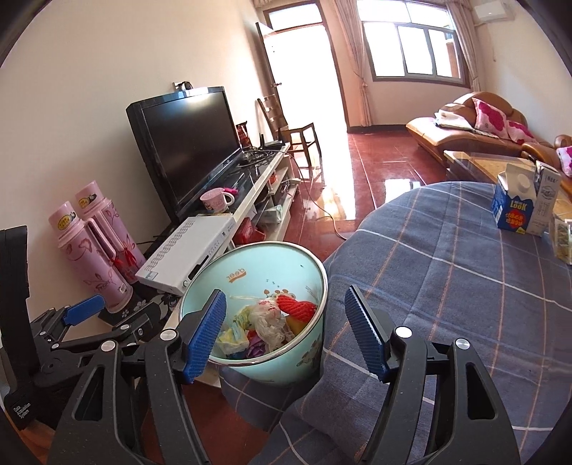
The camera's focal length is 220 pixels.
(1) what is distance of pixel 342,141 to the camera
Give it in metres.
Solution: Pixel 342,141 sits about 2.890 metres away.
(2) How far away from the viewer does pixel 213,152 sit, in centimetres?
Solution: Close to 103.6 centimetres.
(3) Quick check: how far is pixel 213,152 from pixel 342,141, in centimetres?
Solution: approx 240.0 centimetres
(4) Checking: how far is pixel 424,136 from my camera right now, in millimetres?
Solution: Maybe 1693 millimetres.
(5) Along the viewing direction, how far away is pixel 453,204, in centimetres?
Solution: I'd estimate 31.7 centimetres.
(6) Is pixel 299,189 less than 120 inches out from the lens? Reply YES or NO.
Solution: YES.
